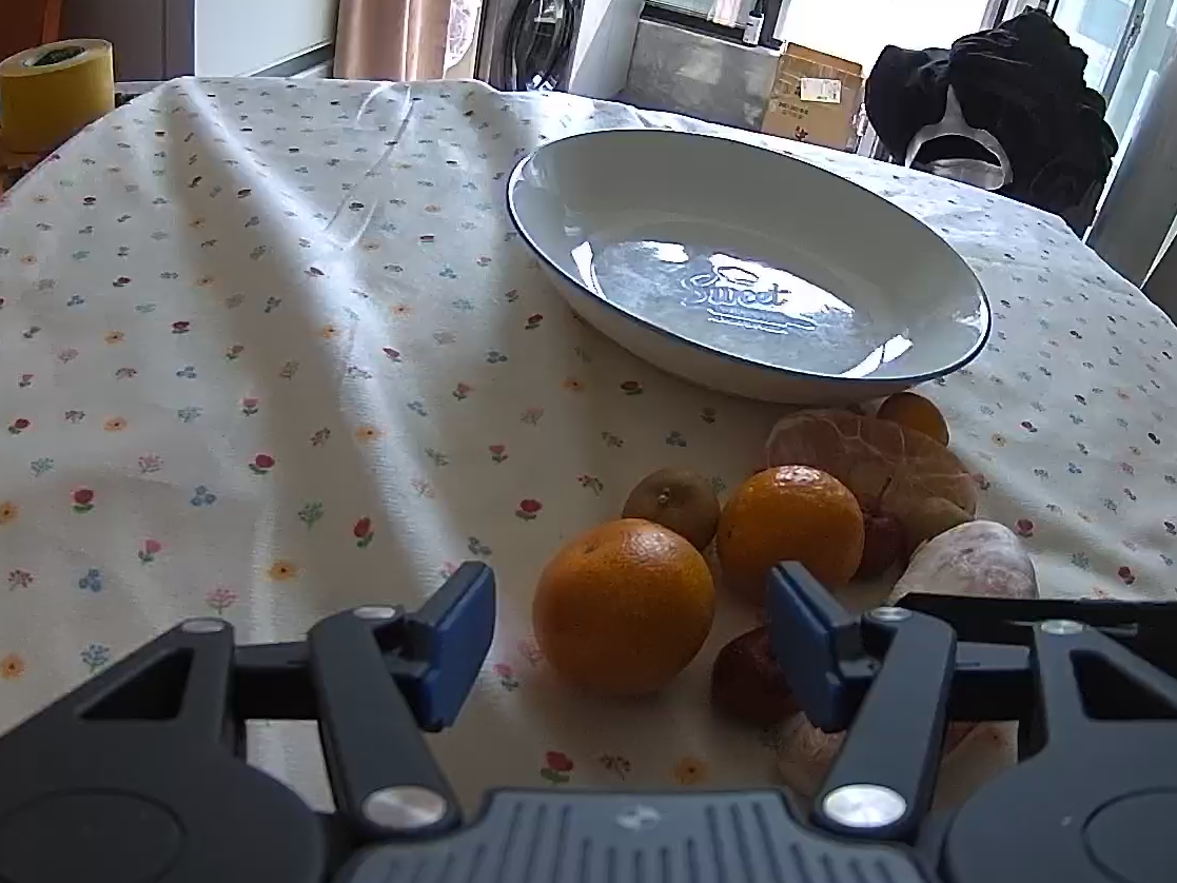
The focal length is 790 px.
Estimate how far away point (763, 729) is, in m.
0.179
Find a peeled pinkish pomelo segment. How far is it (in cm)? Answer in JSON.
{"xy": [893, 467], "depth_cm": 24.5}
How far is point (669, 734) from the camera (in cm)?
17.4
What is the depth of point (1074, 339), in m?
0.392
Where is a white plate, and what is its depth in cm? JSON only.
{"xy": [740, 267], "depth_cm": 35.5}
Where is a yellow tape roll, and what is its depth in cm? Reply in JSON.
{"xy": [55, 85], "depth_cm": 33.6}
